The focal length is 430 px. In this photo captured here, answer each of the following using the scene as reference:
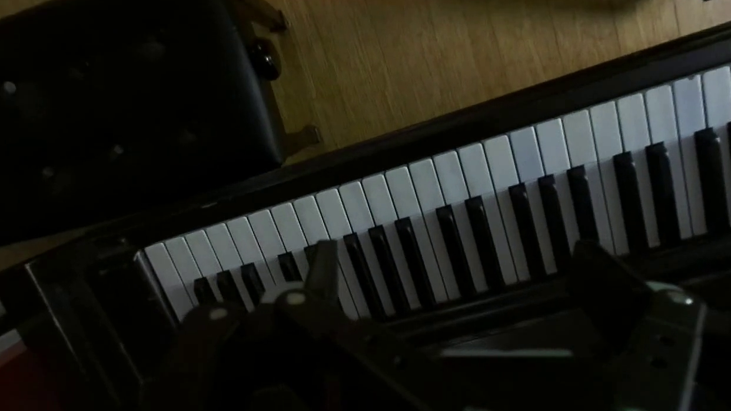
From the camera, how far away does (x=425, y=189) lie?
406mm

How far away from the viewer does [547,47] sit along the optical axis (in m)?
1.06

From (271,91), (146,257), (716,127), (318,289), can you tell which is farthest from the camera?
(271,91)

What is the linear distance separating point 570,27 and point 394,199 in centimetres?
89.2

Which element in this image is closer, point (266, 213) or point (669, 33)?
point (266, 213)

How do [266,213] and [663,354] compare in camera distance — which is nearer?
[663,354]

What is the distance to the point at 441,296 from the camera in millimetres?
432

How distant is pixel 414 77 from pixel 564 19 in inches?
15.01

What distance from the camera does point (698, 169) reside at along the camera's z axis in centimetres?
38.2

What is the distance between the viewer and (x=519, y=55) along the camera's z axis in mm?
1066

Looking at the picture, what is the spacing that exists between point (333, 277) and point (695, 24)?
49.86 inches

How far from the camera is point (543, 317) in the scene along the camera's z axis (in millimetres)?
398

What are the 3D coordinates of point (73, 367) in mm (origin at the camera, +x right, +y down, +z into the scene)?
(-283, 157, 421)

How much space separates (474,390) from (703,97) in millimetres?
417

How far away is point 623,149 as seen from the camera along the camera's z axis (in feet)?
1.26

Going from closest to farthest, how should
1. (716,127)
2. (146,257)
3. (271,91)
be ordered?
(716,127) → (146,257) → (271,91)

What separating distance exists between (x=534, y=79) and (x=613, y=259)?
1.05 metres

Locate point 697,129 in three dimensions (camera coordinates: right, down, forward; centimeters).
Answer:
(28.9, -6.7, 37.4)

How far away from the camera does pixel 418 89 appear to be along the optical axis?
110.5 cm

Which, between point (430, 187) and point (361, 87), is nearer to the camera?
point (430, 187)

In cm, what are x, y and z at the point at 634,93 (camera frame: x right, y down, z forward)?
(23.3, -9.8, 37.4)

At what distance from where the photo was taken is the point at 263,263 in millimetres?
438

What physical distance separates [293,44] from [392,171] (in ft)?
2.74
